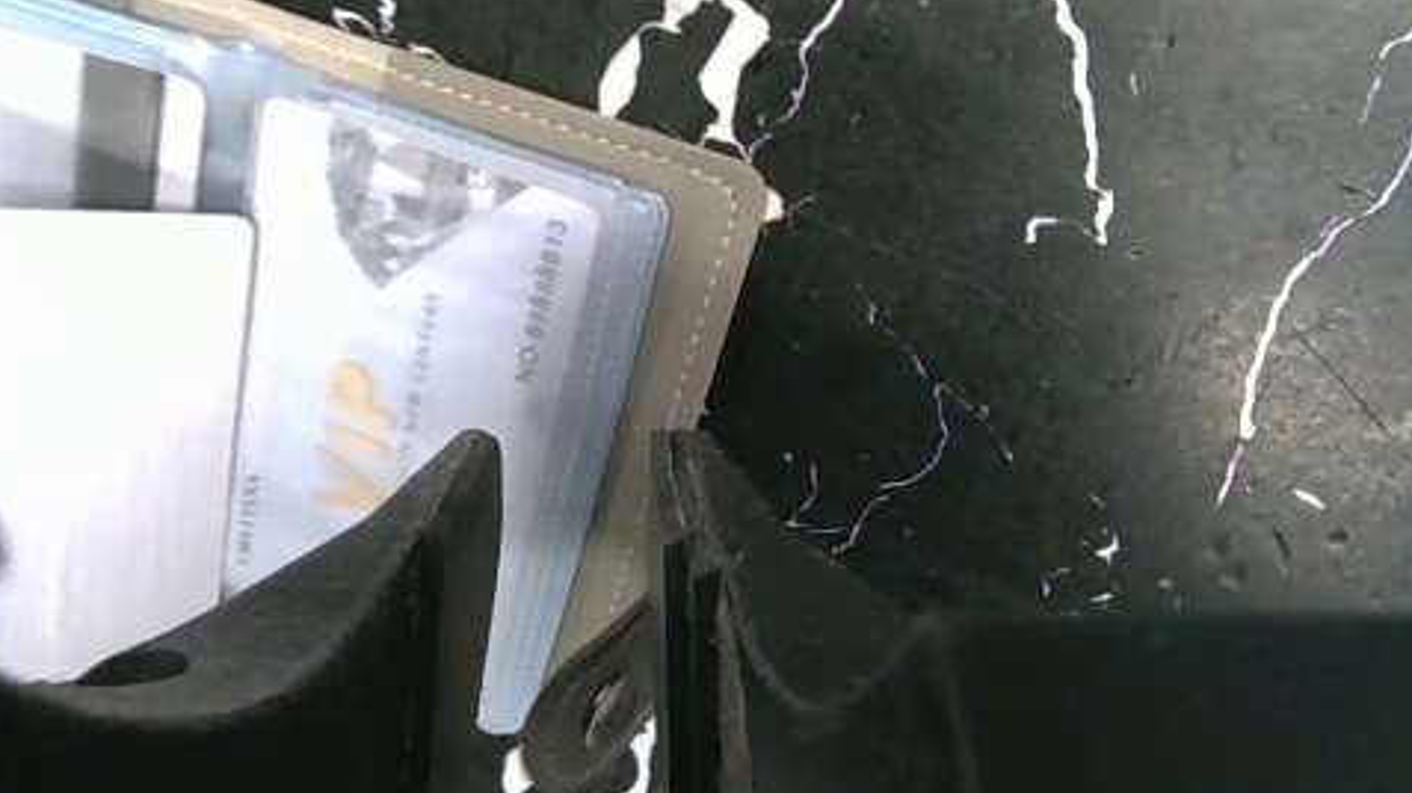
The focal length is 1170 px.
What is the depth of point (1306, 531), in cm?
15.0
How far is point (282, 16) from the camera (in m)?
0.173
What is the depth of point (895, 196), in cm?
15.4
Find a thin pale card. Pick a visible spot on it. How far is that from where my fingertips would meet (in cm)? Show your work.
Where the fingertips would meet: at (572, 450), depth: about 14.9 cm
Thin pale card: at (418, 294), depth: about 17.0 cm
Forward = object depth - fingertip depth = 17.0 - 14.9 = 2.1 cm
Right of the fingertips: about -2.4 cm
Down from the fingertips: about -2.0 cm
Straight-line distance = sqrt(forward^2 + right^2 + down^2) = sqrt(2.1^2 + (-2.4)^2 + (-2.0)^2) = 3.8 cm
